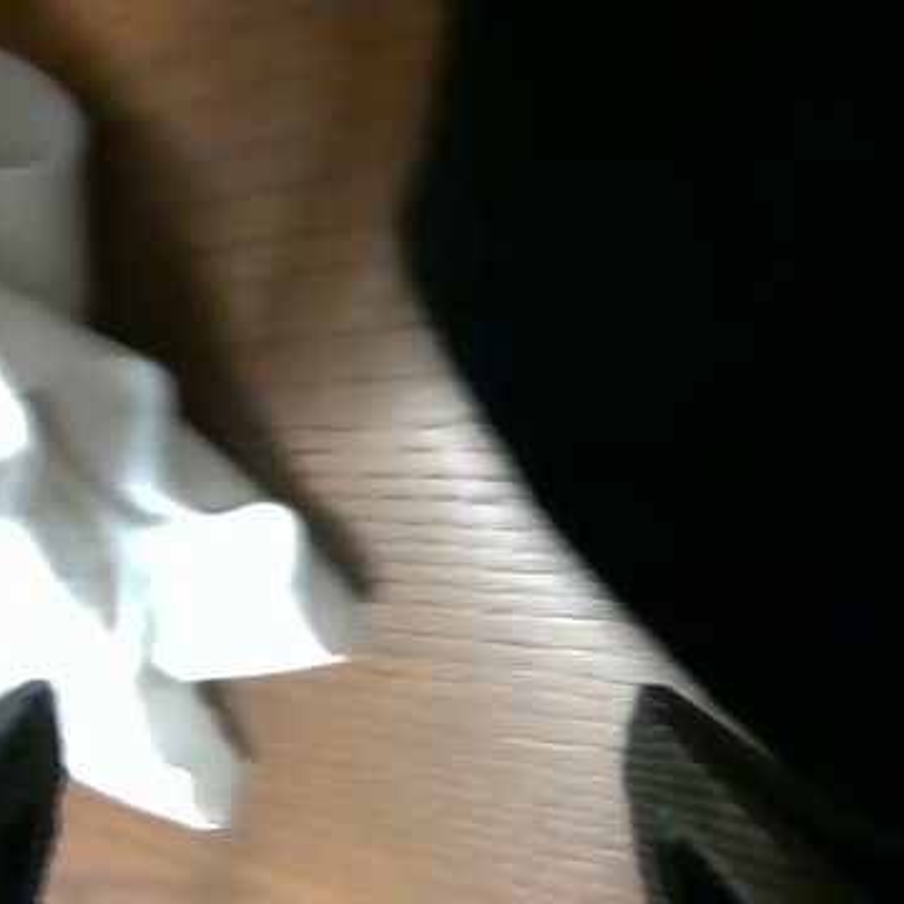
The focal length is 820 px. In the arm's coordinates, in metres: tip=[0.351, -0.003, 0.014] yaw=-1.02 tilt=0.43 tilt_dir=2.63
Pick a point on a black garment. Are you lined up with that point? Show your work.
Black garment: at (784, 237)
Where the gripper would land: (412, 599)
Offset right in the image ≈ 0.031 m
Offset up in the image ≈ 0.058 m
Image right, in the arm's axes = (cos(yaw), sin(yaw)) = (cos(-1.02), sin(-1.02)) = (0.523, -0.852)
Image up, in the arm's axes = (-sin(yaw), cos(yaw)) = (0.852, 0.523)
Move = offset right × image right + offset up × image up = 0.031 × (0.523, -0.852) + 0.058 × (0.852, 0.523) = (0.066, 0.004) m
New position = tip + move = (0.351, -0.003) + (0.066, 0.004) = (0.417, 0.001) m
Length of the move = √(0.066² + 0.004²) = 0.066 m
Lined up (within 0.02 m)? 0.066 ≥ 0.02, so no
